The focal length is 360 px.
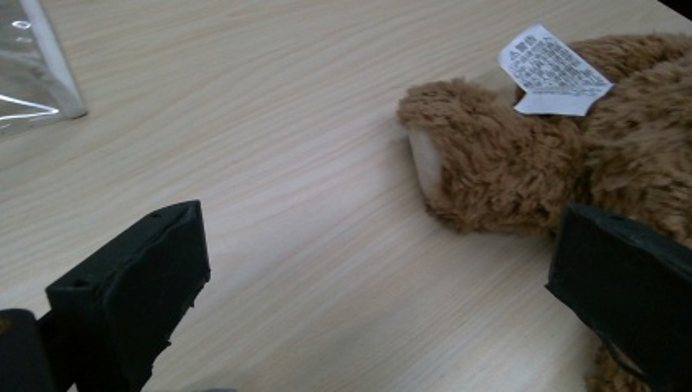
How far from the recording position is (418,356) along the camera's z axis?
174 mm

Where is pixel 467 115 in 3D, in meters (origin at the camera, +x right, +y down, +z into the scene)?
(0.063, -0.042, 0.184)

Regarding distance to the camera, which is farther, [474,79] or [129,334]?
[474,79]

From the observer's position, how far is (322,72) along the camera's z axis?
0.267 m

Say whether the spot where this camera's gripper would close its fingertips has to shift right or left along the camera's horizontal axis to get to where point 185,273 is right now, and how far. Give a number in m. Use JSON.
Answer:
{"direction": "left", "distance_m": 0.045}

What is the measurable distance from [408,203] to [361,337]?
0.275 feet

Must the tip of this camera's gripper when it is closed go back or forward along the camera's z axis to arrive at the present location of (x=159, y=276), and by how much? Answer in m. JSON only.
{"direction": "back", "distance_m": 0.043}

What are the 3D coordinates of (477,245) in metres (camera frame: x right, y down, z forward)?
(0.077, 0.029, 0.209)

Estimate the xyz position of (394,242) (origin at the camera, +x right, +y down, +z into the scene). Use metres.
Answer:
(0.028, 0.026, 0.204)

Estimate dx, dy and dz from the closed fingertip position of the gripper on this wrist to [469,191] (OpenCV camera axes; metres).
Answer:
(0.054, -0.010, 0.068)

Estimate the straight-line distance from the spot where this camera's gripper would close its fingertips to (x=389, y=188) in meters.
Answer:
0.110

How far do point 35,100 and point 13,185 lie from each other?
6.3 centimetres

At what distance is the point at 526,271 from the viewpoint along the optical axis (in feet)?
0.669

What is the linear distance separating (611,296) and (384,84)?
8.84 inches

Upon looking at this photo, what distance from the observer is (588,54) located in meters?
0.220

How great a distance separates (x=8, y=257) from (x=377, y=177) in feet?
0.652

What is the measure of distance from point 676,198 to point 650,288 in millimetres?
95

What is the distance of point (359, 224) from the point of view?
0.678ft

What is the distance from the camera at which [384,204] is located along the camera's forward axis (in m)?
0.215

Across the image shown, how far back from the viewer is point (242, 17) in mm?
290

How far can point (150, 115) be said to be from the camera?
0.751ft

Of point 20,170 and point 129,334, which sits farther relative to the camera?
point 20,170

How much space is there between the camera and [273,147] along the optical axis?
0.746 ft

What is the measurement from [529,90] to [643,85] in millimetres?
55

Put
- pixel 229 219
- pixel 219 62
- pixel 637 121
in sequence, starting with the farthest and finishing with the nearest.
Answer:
pixel 219 62, pixel 229 219, pixel 637 121

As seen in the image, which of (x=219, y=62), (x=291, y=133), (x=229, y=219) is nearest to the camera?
(x=229, y=219)

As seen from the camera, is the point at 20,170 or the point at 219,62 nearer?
the point at 20,170
